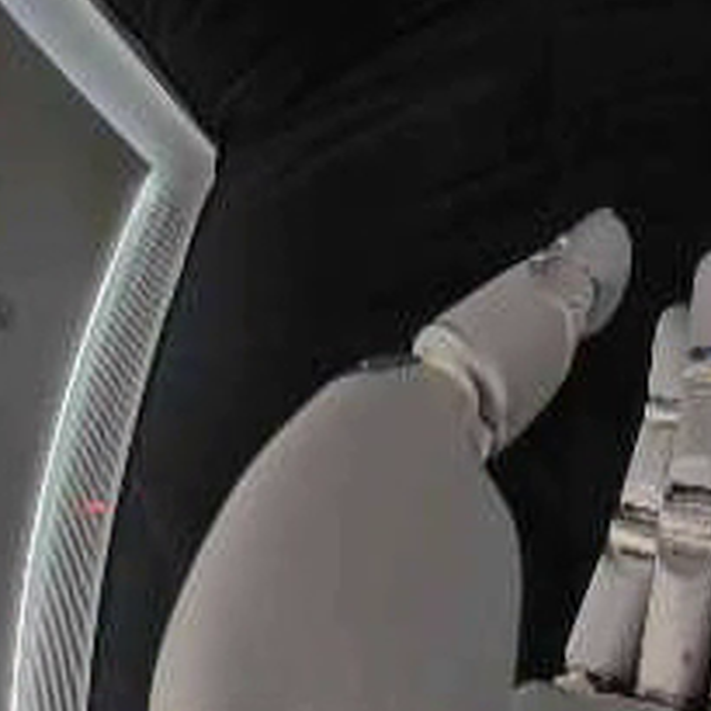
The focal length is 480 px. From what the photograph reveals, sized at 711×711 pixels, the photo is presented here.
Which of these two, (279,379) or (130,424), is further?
(130,424)

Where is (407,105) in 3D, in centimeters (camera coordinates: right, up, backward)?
(9.3, 44.8, -103.6)

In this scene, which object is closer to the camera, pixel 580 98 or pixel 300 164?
pixel 580 98

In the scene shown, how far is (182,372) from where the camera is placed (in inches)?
50.72

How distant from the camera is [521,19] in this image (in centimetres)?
91.7

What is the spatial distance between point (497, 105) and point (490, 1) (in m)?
0.325

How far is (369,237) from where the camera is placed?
947 mm

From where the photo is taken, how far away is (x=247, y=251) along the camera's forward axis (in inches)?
49.05

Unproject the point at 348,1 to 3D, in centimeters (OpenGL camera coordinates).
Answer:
(-7.5, 80.0, -127.5)

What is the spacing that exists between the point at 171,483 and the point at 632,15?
4.260 ft

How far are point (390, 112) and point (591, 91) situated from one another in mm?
472

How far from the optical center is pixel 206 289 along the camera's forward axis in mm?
1341

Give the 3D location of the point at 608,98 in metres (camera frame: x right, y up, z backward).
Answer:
(0.403, 0.370, -0.699)

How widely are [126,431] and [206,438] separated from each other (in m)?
0.477

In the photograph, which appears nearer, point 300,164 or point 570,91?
point 570,91

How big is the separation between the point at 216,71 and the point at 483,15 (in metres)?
0.906

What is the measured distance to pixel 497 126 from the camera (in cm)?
83.6

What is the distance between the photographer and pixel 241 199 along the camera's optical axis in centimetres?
138.9

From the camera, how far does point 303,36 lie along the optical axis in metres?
1.378

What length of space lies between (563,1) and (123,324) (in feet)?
4.578

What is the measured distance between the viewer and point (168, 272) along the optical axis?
152.0 cm
